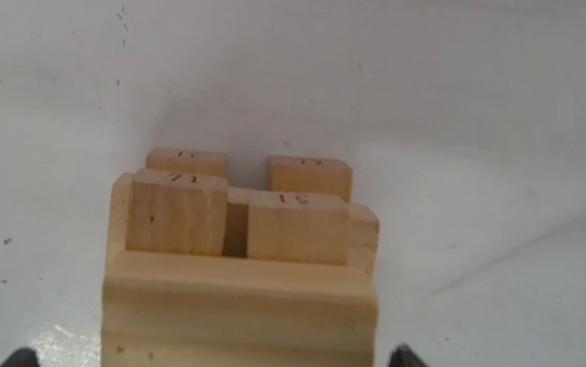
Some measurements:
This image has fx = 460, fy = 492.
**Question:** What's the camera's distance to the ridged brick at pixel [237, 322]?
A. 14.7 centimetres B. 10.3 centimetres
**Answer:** B

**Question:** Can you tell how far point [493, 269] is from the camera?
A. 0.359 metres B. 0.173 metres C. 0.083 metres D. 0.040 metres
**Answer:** B

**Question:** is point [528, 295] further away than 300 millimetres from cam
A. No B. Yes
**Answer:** A

